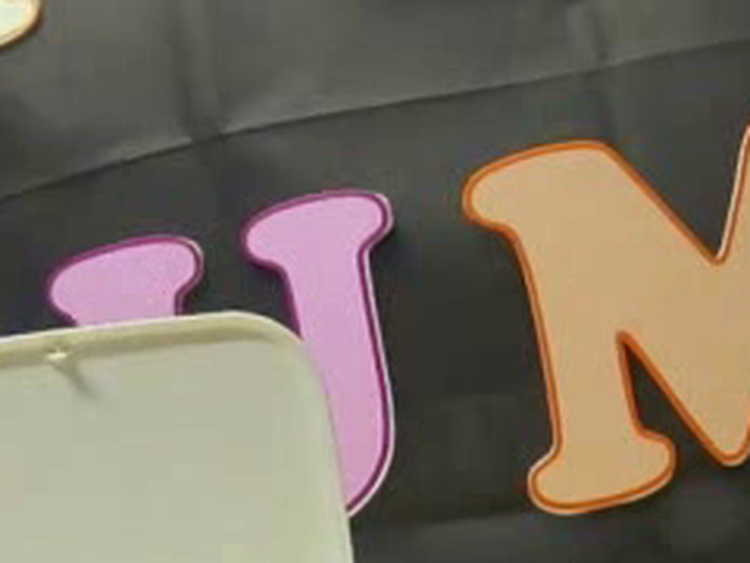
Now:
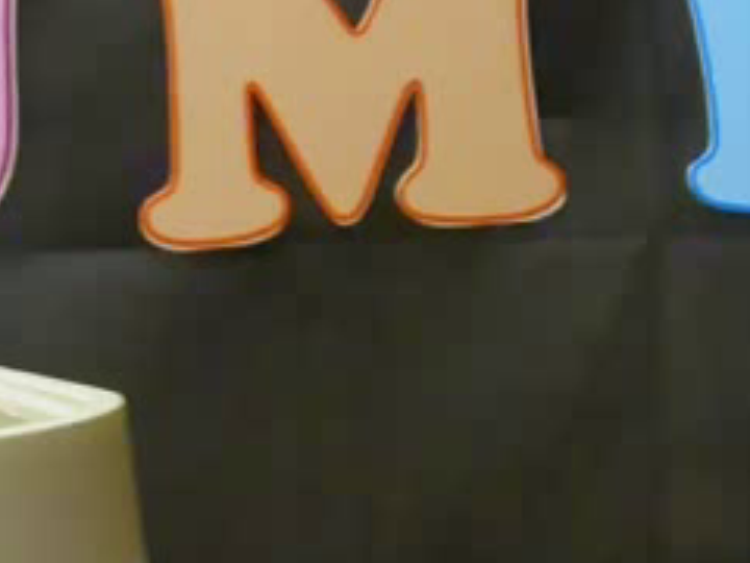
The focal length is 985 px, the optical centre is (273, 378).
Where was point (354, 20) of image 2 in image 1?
[713, 247]
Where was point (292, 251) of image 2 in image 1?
[684, 494]
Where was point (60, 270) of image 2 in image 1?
[457, 539]
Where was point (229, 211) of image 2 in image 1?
[616, 468]
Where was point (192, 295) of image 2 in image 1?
[590, 550]
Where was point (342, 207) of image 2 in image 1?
[729, 447]
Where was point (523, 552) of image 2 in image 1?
out of view
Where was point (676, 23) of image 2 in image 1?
out of view
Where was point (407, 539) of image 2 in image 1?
out of view
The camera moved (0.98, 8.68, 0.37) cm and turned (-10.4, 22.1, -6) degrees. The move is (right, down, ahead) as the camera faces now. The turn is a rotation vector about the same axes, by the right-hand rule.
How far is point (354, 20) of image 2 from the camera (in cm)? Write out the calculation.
Same point in image 1: (713, 247)
Lens distortion: too large to triangulate
Estimated depth ≈ 68.0 cm
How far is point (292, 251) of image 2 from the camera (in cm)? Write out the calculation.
Same point in image 1: (684, 494)
Lens distortion: too large to triangulate
Estimated depth ≈ 70.6 cm
